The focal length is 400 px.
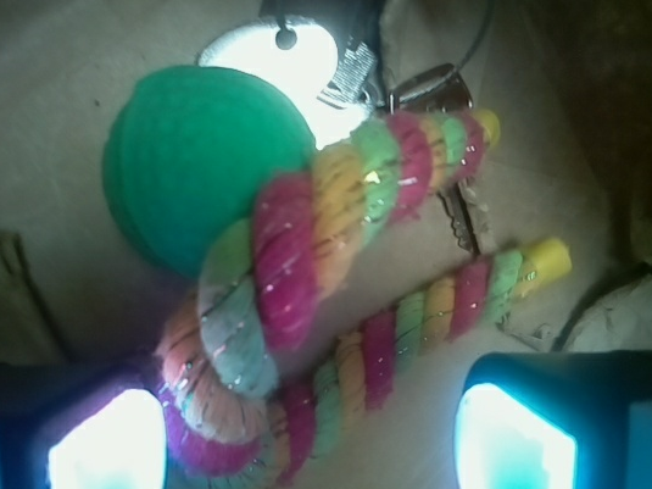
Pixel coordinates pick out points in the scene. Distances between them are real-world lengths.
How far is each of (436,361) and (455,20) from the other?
95mm

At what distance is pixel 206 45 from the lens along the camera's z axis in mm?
89

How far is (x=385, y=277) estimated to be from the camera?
4.29 inches

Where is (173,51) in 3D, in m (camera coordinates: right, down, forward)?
(-0.034, -0.044, 0.088)

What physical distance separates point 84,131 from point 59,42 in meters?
0.020

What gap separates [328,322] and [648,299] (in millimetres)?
109

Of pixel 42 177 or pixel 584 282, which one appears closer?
pixel 42 177

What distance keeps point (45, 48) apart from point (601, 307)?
0.558ft

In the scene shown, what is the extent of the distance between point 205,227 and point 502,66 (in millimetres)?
99

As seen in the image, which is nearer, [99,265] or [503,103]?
[99,265]

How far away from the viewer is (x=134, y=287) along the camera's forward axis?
0.291 feet

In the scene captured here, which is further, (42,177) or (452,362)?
(452,362)

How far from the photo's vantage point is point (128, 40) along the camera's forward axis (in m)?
0.085

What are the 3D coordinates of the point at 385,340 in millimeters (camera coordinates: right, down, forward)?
(15, 24, 102)

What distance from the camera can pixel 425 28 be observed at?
0.107m

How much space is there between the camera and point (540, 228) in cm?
12.5

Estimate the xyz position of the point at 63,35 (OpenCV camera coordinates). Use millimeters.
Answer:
(-57, -46, 81)

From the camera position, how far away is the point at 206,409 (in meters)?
0.070

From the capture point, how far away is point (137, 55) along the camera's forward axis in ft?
0.282

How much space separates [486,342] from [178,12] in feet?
0.393

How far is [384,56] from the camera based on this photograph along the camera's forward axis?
9.9 cm
